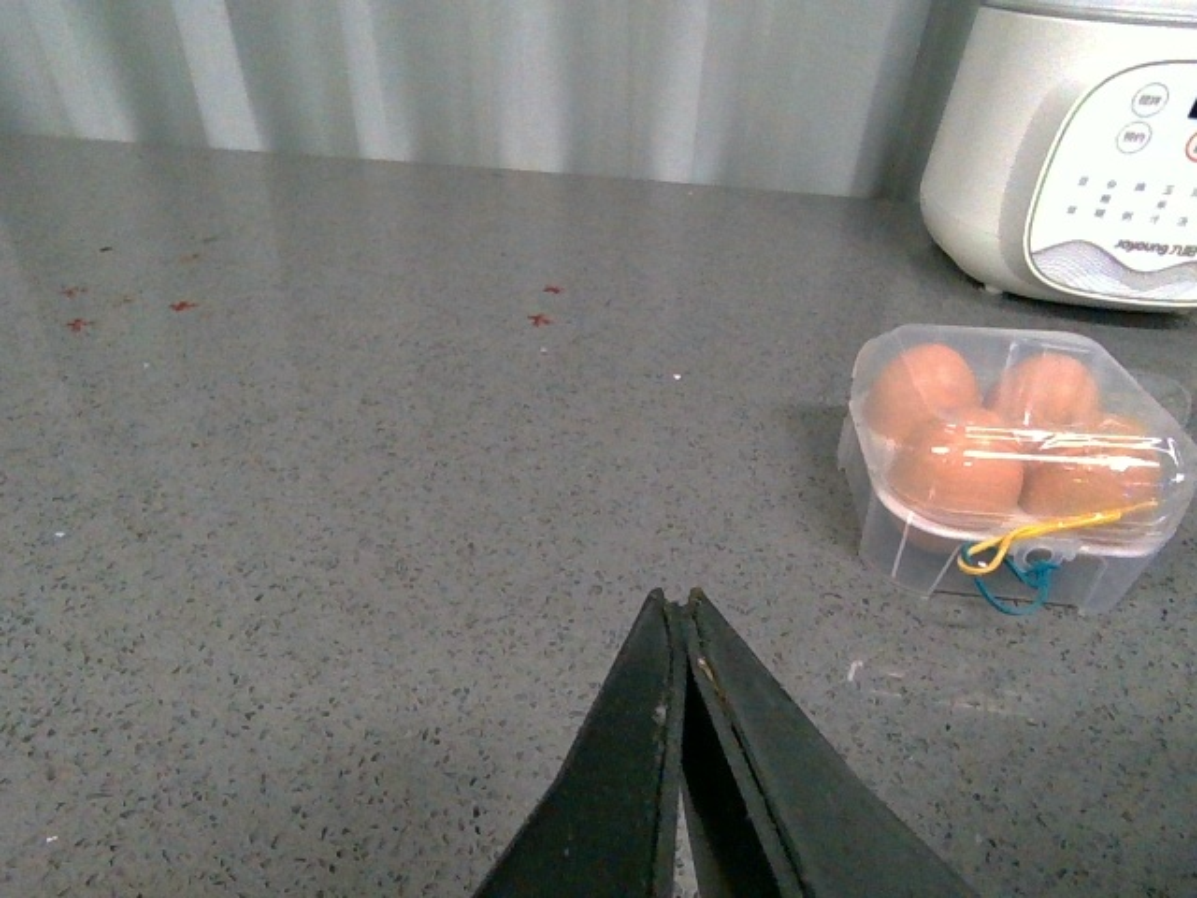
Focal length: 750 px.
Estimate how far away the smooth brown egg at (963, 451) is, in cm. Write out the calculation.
True span ≈ 4.2 cm
Edge pixels: (943, 520), (978, 405)
Span in the image = √((978 − 943)² + (520 − 405)²) = 120 px
Distance from the camera = focal length × true span / span in the image = 750 × 4.2 / 120 = 26.2 cm
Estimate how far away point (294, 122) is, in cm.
72.2
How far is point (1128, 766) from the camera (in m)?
0.215
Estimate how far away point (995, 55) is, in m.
0.460
